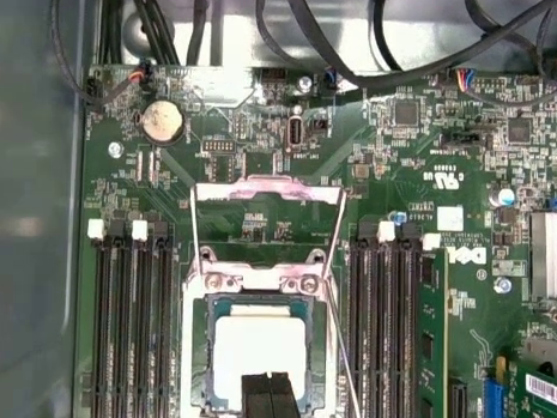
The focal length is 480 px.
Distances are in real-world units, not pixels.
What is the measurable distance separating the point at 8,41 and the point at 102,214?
95mm

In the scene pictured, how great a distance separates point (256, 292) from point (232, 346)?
0.091ft

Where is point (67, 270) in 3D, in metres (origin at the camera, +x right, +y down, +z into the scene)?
(-0.101, 0.029, 0.220)

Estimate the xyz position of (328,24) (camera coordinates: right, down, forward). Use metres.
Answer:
(0.027, -0.100, 0.258)

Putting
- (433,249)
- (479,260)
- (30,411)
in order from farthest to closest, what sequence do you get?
(479,260), (433,249), (30,411)

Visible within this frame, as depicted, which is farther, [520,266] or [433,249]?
[520,266]

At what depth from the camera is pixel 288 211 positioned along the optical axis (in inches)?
9.38

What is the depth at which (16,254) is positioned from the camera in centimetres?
16.9

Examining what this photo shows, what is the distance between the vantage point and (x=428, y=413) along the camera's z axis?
0.221 metres

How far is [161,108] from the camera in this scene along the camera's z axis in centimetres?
23.0

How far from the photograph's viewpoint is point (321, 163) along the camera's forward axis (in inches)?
9.48

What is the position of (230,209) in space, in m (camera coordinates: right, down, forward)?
(-0.024, 0.000, 0.235)

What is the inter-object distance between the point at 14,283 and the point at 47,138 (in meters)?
0.063

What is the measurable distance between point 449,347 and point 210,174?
0.480 ft

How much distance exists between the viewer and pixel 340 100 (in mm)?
243

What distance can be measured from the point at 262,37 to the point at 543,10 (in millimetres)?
134

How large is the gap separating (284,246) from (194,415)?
9.2cm

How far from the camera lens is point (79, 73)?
226mm

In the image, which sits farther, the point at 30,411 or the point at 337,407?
the point at 337,407

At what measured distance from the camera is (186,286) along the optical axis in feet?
0.753

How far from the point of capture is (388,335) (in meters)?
0.236

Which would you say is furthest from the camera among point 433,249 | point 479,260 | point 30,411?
point 479,260
